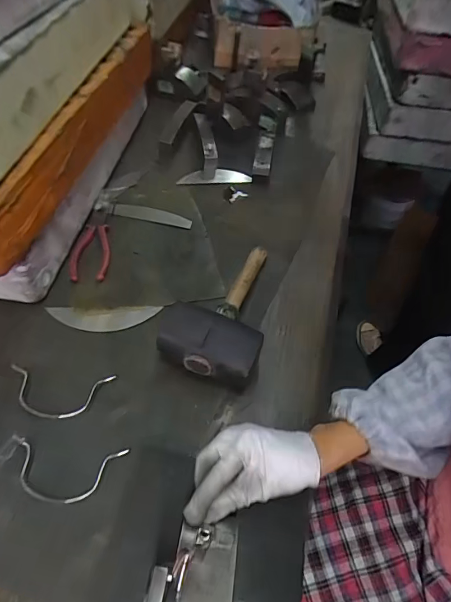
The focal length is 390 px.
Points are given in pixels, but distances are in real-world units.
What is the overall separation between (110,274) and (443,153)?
3.337 feet

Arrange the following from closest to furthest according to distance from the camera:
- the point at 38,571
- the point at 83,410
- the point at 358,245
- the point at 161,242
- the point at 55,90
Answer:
the point at 38,571 < the point at 83,410 < the point at 55,90 < the point at 161,242 < the point at 358,245

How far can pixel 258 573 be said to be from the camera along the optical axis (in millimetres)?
353

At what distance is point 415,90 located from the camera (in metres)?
1.004

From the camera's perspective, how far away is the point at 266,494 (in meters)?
0.359

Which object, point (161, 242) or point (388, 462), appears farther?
point (161, 242)

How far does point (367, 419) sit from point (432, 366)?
8.6 centimetres

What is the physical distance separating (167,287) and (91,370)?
0.512 feet

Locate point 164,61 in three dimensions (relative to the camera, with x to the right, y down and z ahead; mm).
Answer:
(-128, -497, 806)

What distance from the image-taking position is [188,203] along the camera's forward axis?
65.9 centimetres

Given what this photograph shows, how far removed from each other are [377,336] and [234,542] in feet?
3.595

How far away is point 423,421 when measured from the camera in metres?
0.386

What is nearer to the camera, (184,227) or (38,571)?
(38,571)

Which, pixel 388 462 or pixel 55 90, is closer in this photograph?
pixel 388 462

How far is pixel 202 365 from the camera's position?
0.430 m

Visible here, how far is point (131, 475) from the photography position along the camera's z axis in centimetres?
39.6

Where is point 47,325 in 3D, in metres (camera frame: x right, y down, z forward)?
(-0.229, 0.032, 0.501)

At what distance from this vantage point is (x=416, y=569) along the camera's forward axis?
38.9 cm

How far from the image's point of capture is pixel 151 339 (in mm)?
495

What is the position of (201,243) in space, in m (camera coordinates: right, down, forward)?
(-0.037, -0.090, 0.605)

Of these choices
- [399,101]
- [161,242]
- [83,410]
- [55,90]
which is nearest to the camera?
[83,410]

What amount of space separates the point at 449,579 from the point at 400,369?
0.201 meters

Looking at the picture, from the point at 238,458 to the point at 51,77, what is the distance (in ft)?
1.576
